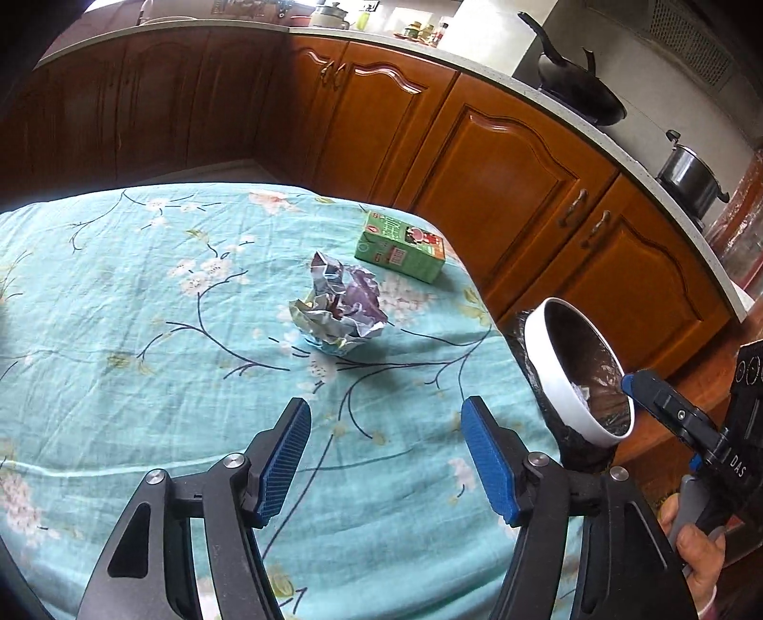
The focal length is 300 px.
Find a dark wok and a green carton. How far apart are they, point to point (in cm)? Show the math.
Dark wok: at (582, 96), depth ≈ 49.3 cm
Green carton: at (401, 248), depth ≈ 28.7 cm
Difference in the image plane ≈ 69.7 cm
Depth difference = 49.3 - 28.7 = 20.6 cm
Total distance = sqrt(difference in the image plane^2 + depth difference^2) = sqrt(69.7^2 + 20.6^2) = 72.7 cm
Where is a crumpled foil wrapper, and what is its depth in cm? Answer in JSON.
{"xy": [336, 305], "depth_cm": 19.6}
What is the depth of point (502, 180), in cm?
57.9
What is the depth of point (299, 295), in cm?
24.1
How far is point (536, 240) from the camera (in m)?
0.58
